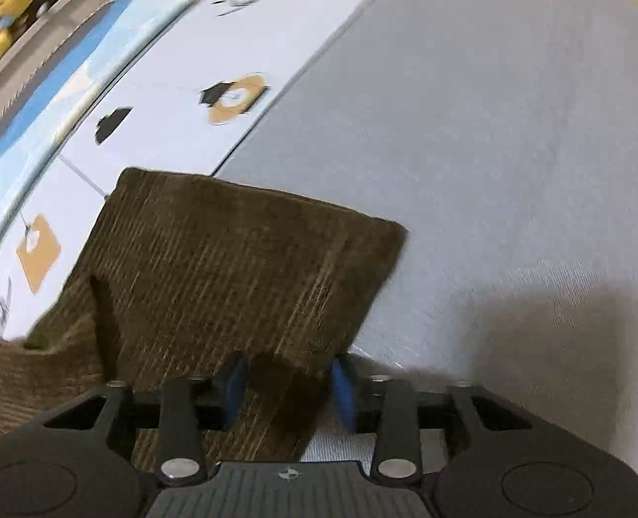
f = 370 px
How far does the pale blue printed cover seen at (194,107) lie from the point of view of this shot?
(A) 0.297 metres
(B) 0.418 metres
A
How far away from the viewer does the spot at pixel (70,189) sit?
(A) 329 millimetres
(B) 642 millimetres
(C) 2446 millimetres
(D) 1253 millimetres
A
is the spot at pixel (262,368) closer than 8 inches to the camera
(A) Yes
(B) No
A
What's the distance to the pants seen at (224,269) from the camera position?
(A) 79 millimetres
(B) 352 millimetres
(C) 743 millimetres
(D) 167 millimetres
D
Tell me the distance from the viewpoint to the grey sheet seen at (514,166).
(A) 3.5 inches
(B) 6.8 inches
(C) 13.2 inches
B
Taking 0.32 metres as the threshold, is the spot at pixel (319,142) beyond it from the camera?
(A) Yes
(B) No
B
